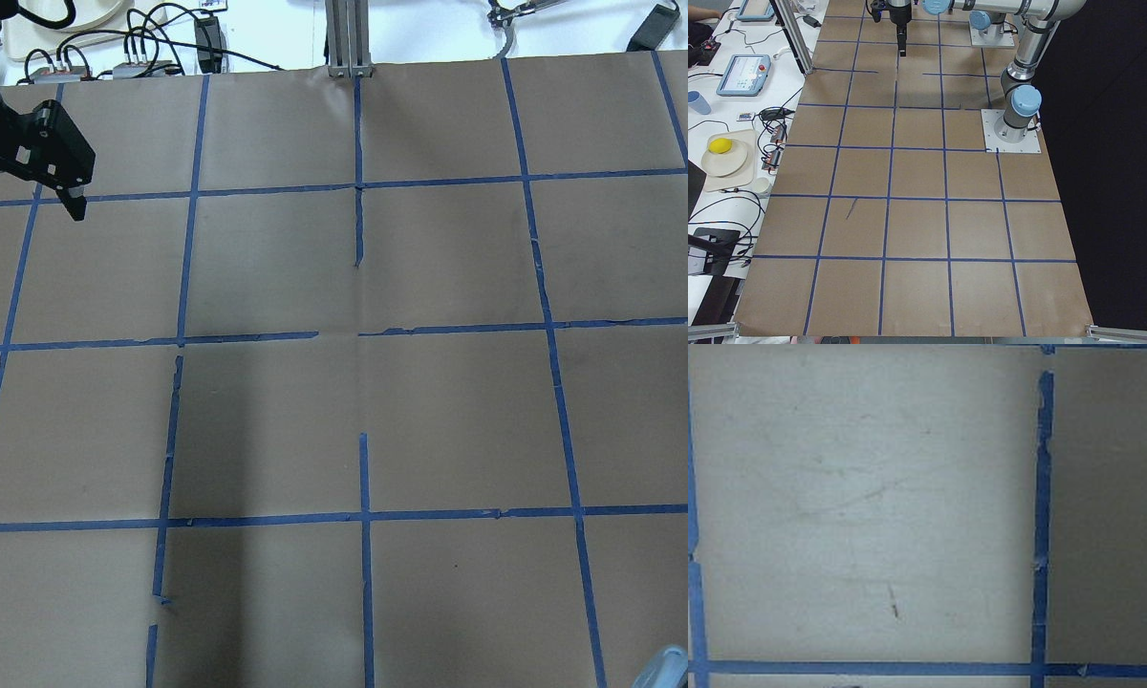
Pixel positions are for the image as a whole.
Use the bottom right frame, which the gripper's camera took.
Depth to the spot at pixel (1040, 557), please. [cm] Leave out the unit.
49.9
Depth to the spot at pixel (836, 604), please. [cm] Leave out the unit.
52.6
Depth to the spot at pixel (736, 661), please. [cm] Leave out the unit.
54.7
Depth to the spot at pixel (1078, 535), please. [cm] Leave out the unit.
49.1
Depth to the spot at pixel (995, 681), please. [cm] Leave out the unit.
53.1
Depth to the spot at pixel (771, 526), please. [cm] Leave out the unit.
51.3
